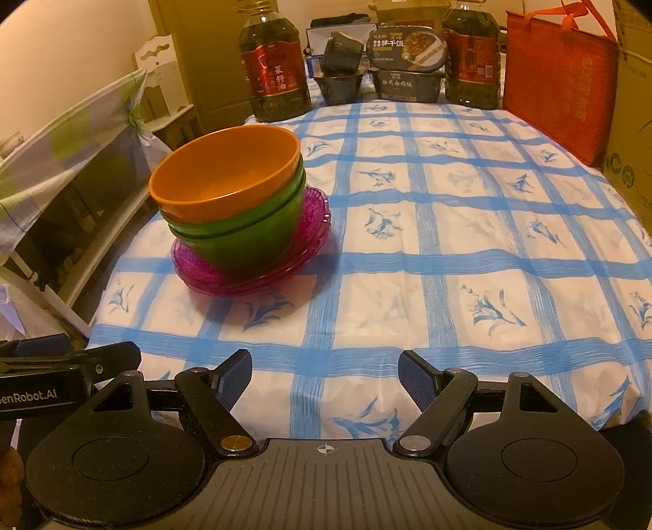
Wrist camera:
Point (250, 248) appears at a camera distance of 269 mm.
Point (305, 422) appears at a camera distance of 227 mm.
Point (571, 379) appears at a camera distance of 193 mm.
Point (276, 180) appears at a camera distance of 238 mm.
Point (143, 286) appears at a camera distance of 361 mm.
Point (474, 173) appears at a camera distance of 414 mm.
